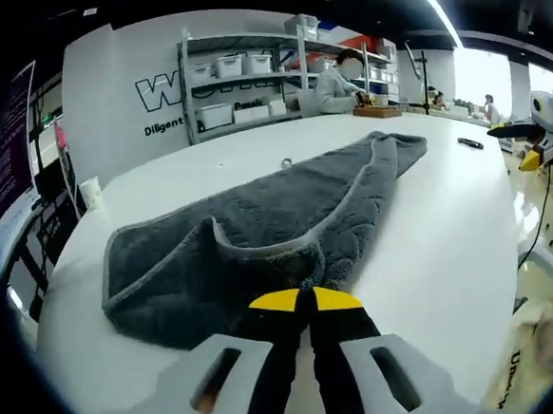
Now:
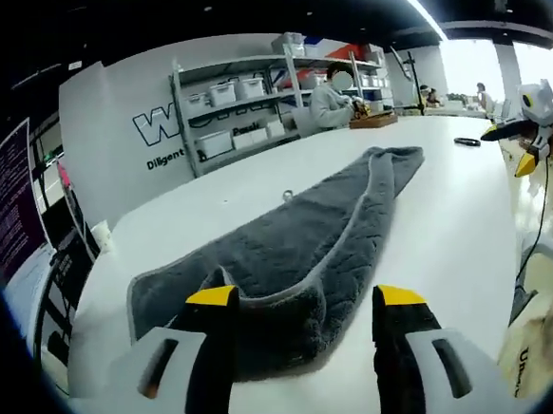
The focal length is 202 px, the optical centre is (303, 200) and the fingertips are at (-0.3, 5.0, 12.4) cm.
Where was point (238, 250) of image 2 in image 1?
[231, 209]
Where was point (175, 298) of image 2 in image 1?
[157, 253]
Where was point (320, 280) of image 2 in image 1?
[318, 241]
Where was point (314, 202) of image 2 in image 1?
[315, 171]
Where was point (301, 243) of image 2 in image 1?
[299, 206]
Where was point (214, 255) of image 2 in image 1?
[204, 212]
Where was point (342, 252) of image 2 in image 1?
[343, 214]
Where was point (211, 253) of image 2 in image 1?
[201, 210]
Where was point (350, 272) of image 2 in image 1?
[350, 229]
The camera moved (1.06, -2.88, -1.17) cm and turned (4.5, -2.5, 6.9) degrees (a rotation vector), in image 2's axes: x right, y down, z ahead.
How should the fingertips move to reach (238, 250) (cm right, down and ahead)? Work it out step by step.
Same point in image 1: (231, 209)
Lens distortion: too large to triangulate
Depth ≈ 27.2 cm
Right of the camera ≈ -9.2 cm
Down from the camera ≈ 7.1 cm
From the fingertips = (right, down, depth) - fingertips = (-9.2, 7.1, 27.2) - (-0.3, 5.0, 12.4) = (-8.9, 2.1, 14.8) cm
Between the fingers? no
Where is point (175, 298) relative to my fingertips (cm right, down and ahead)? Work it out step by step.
Same point in image 1: (157, 253)
Lens distortion: too large to triangulate
Depth ≈ 19.0 cm
Right of the camera ≈ -15.8 cm
Down from the camera ≈ 12.1 cm
From the fingertips = (right, down, depth) - fingertips = (-15.8, 12.1, 19.0) - (-0.3, 5.0, 12.4) = (-15.5, 7.1, 6.6) cm
Between the fingers? no
